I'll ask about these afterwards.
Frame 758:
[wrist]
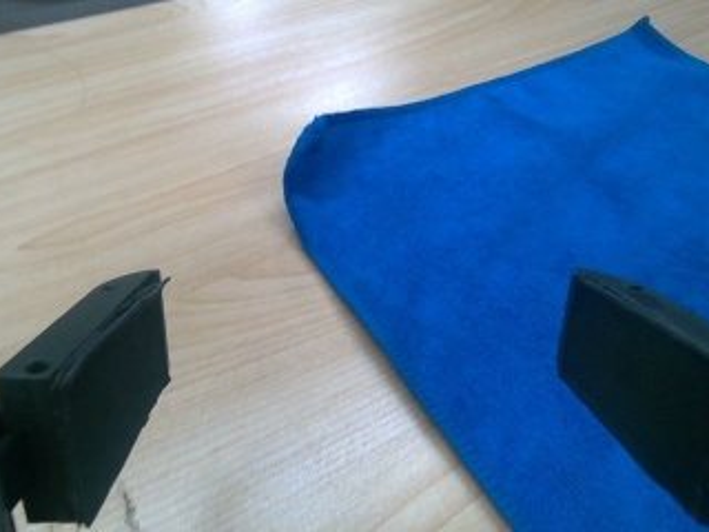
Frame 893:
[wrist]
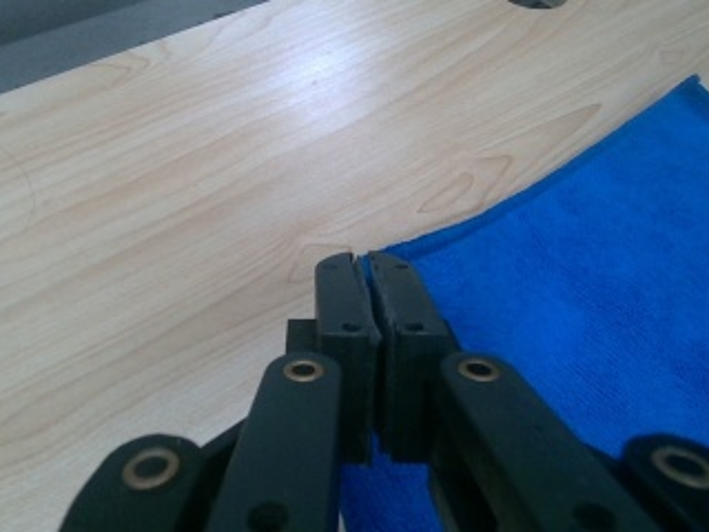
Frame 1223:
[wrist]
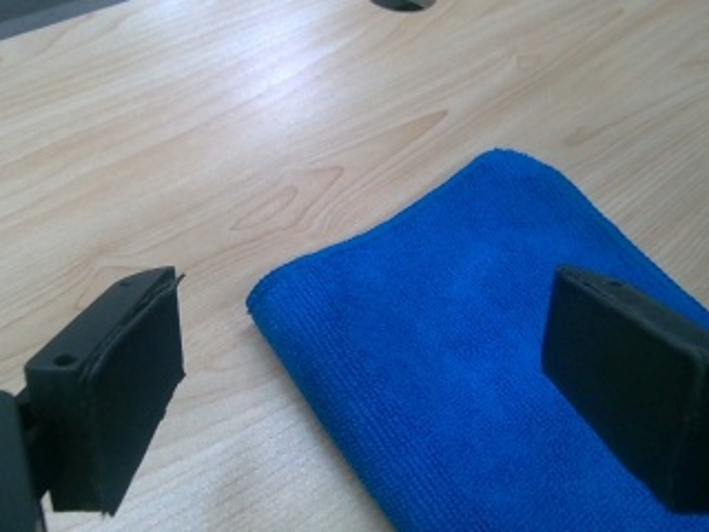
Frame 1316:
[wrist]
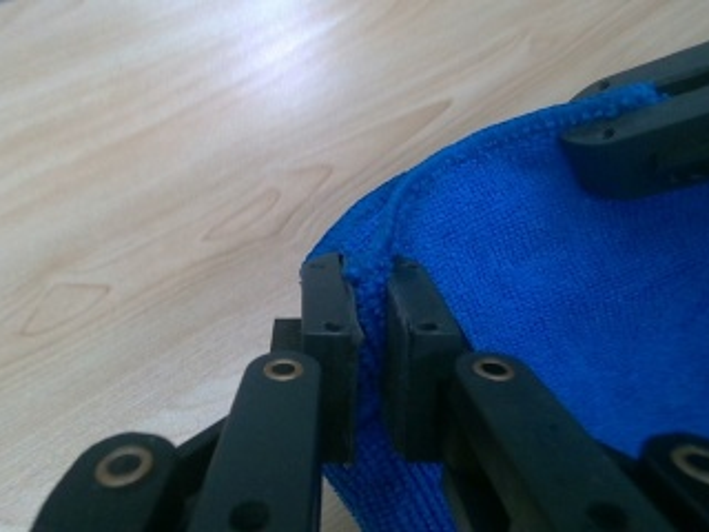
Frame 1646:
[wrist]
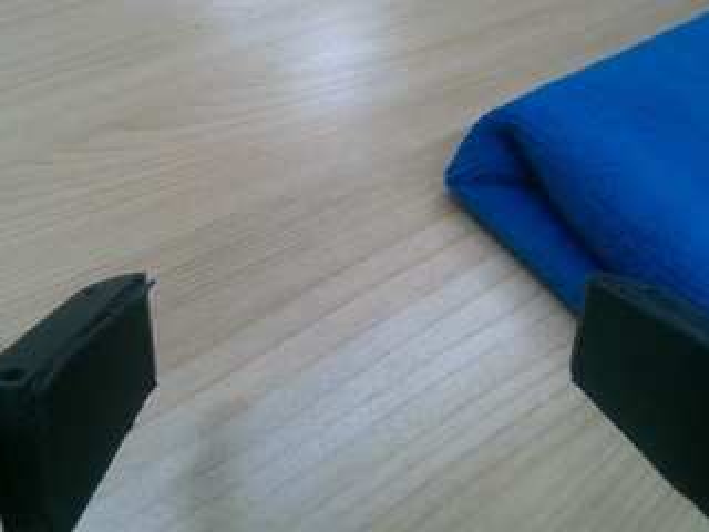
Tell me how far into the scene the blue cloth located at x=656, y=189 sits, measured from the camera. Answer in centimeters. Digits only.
14.4

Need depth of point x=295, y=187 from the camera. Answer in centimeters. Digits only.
17.4

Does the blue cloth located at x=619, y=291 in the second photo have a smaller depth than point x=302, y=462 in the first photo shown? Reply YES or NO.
NO

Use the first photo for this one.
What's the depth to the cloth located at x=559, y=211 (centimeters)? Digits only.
23.1

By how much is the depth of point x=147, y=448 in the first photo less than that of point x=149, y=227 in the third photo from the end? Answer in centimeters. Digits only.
5.1

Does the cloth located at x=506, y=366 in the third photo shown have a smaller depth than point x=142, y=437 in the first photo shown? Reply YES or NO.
NO

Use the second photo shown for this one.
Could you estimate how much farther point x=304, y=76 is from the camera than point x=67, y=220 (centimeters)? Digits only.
6.6

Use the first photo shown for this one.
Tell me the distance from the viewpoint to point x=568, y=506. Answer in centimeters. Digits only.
15.4

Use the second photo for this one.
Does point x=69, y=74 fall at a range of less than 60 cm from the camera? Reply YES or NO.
YES

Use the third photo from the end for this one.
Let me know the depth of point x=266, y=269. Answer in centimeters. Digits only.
19.4

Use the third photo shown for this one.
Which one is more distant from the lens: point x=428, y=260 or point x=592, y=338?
point x=428, y=260

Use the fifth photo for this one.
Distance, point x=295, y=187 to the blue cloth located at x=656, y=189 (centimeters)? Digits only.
11.1

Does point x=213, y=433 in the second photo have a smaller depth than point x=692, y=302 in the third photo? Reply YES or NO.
YES

